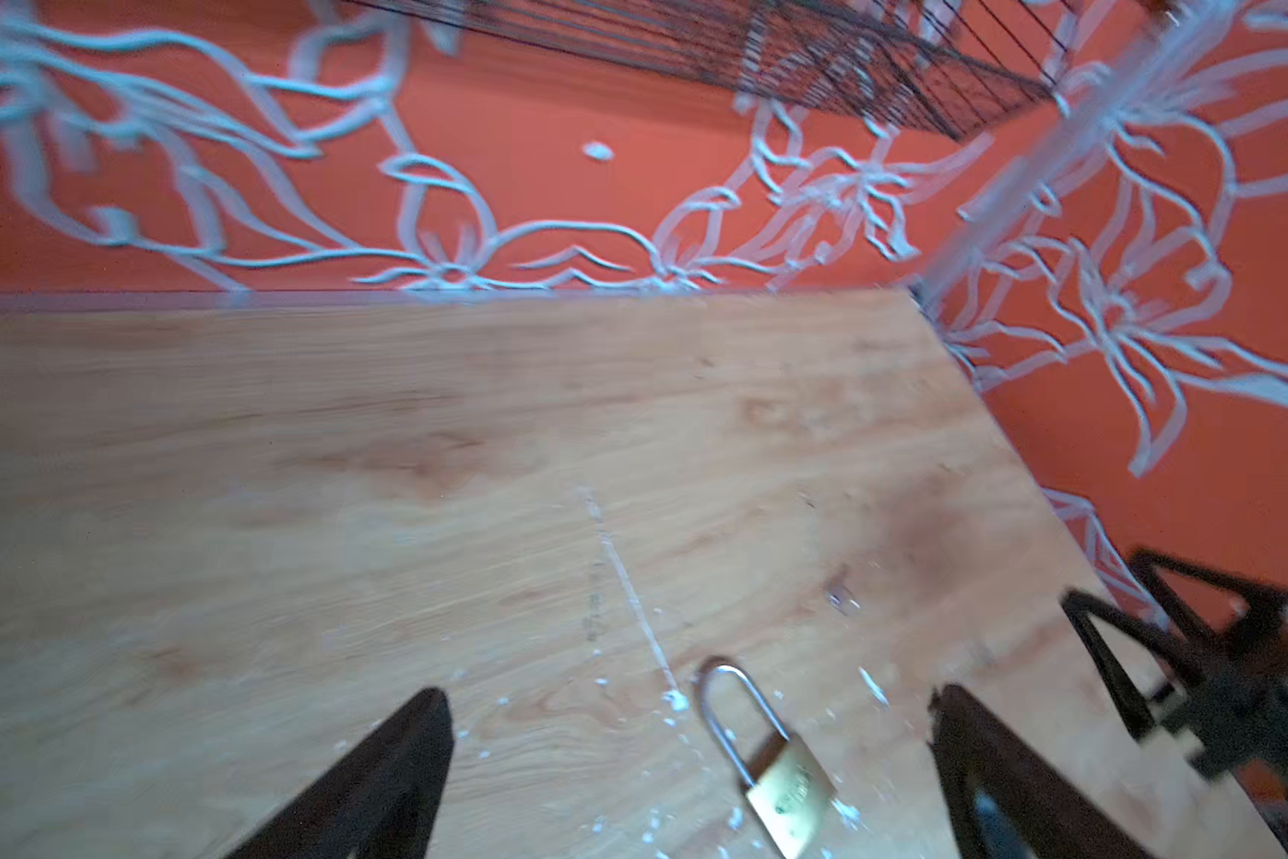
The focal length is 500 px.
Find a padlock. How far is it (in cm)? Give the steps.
Position in the image: (793, 791)
Endpoints: (738, 769), (795, 734)
Span in pixels = sqrt((795 - 738)^2 + (769 - 734)^2) = 67 px
Actual span ≈ 4.8 cm
Depth = focal length * actual span / span in pixels = 500 * 4.8 / 67 = 35.8 cm
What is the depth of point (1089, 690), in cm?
50.4
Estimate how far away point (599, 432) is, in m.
0.448
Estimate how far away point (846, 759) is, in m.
0.384
